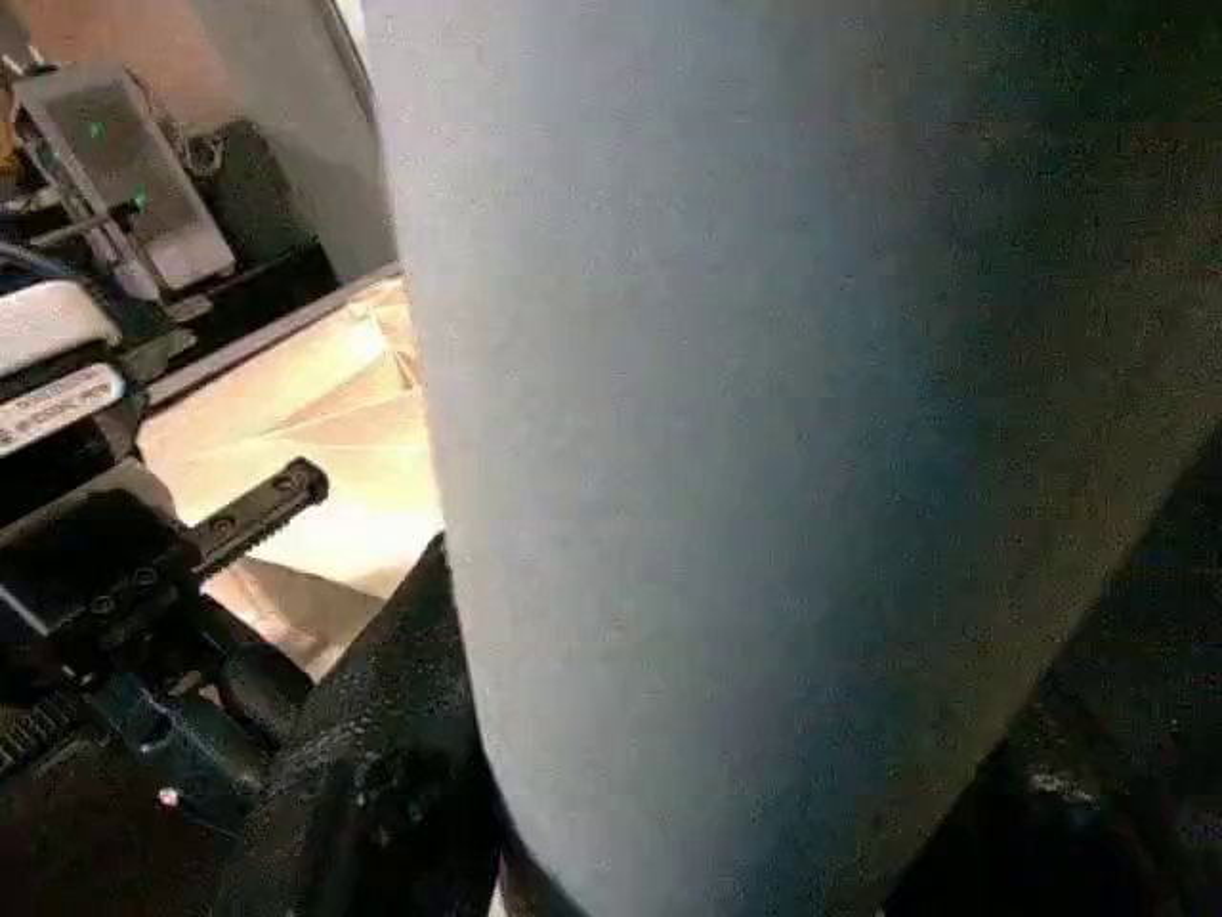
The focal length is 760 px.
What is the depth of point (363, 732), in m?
0.07
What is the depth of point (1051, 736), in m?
0.07
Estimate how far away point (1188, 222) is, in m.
0.04
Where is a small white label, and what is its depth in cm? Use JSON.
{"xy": [54, 398], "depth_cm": 19.0}
